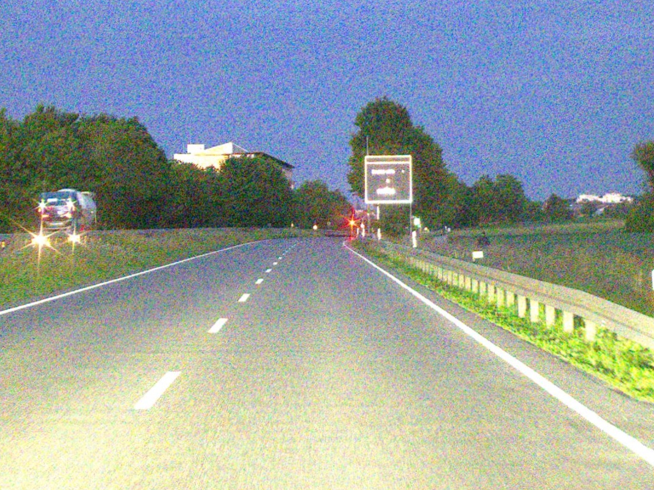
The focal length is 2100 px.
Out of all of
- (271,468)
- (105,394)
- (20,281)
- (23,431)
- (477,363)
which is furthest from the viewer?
(20,281)

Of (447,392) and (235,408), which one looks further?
(447,392)

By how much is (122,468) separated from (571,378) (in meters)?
8.28

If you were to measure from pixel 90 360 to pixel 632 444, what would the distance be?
899 cm

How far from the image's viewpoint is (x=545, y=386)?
19.3m

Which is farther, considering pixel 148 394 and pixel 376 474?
pixel 148 394

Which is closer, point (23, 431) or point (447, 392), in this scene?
point (23, 431)

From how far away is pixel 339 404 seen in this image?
1733 cm

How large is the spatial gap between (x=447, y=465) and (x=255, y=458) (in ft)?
4.05

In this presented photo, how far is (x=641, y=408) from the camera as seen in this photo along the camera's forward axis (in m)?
17.2

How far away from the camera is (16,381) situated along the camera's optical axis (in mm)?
19317

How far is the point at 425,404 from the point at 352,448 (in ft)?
11.0

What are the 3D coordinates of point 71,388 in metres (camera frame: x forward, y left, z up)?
(18.49, 2.25, -1.26)

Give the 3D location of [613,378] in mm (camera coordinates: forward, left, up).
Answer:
(20273, -2769, -1290)

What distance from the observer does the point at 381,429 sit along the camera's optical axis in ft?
50.0

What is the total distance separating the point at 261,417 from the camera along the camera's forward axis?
1606cm

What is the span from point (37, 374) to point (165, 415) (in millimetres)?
4223

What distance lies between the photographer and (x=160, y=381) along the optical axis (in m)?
19.5

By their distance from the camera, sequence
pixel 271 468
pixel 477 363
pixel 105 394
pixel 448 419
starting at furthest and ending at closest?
pixel 477 363 → pixel 105 394 → pixel 448 419 → pixel 271 468

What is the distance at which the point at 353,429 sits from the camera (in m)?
15.2

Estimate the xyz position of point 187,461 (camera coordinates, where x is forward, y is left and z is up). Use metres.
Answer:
(13.08, 0.87, -1.34)

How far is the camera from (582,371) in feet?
69.1

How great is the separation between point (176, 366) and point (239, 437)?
22.5 feet
